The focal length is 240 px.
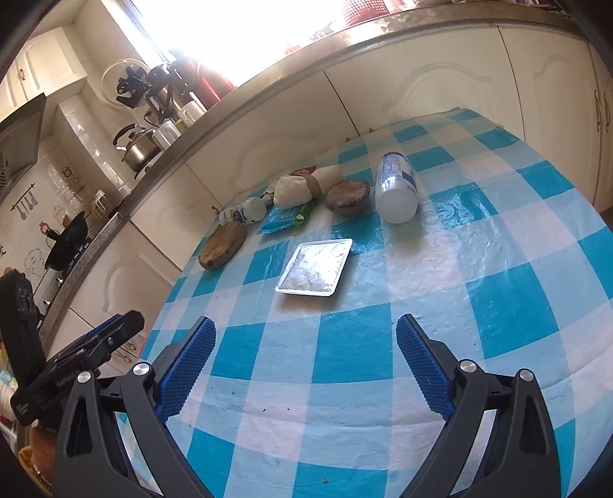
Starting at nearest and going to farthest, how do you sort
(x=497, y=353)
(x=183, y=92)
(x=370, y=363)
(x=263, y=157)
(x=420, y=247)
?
(x=497, y=353) → (x=370, y=363) → (x=420, y=247) → (x=263, y=157) → (x=183, y=92)

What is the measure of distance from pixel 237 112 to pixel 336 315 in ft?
1.49

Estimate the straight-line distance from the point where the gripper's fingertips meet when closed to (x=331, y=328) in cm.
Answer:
4.7

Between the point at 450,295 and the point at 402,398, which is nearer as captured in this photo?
the point at 402,398

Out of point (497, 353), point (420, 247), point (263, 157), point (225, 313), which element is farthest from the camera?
point (263, 157)

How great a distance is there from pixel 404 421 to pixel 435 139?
0.35 meters

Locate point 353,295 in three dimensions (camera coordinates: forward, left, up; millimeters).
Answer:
(181, -35, -33)

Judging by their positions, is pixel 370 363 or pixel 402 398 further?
pixel 370 363

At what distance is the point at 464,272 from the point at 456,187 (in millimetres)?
109

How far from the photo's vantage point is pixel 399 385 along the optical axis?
0.375 feet

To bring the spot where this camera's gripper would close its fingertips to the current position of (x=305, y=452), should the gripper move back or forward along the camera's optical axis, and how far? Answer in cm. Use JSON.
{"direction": "back", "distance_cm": 2.3}

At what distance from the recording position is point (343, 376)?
0.14m

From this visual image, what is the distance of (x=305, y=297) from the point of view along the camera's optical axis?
0.674 feet

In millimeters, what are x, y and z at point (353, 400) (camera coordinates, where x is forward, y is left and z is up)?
(121, -27, -88)

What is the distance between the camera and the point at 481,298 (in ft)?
0.39

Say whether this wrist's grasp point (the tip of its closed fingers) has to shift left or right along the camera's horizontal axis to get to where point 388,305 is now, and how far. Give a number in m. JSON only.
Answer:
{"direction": "right", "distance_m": 0.056}

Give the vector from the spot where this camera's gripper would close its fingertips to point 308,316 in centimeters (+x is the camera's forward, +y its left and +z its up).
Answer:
(5.9, 0.0, -1.4)

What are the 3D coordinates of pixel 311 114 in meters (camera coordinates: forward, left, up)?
(0.413, -0.006, 0.278)

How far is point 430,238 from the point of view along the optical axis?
6.96 inches

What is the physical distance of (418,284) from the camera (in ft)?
0.51

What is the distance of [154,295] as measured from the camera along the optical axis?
2.448 ft

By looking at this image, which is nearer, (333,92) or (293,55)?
(293,55)

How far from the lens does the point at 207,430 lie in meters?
0.14

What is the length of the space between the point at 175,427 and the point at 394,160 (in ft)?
1.14

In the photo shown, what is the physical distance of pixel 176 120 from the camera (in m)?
0.76

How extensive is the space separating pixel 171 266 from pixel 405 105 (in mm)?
953

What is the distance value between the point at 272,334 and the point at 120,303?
75.6cm
